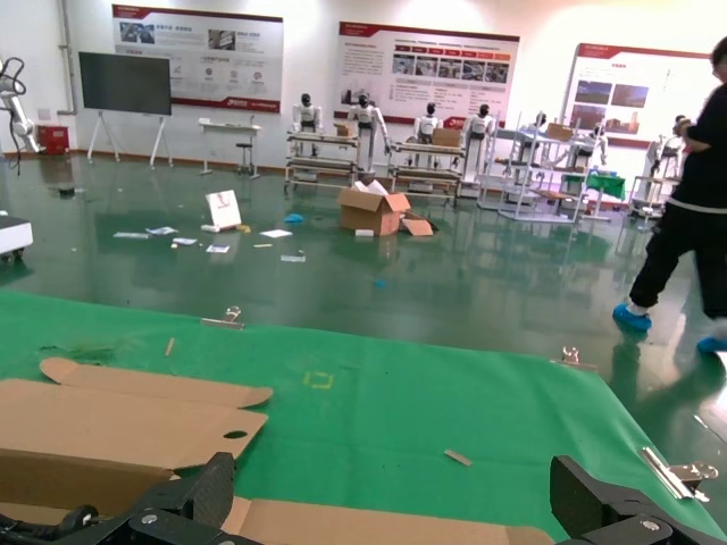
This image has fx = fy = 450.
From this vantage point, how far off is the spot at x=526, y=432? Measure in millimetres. 560 mm.
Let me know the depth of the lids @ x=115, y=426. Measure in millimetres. 457 mm.
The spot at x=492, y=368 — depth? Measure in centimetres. 70.6 cm.
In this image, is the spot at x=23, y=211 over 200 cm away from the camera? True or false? True.
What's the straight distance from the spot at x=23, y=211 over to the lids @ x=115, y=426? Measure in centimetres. 459.7 cm.
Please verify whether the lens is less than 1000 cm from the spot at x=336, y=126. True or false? True.
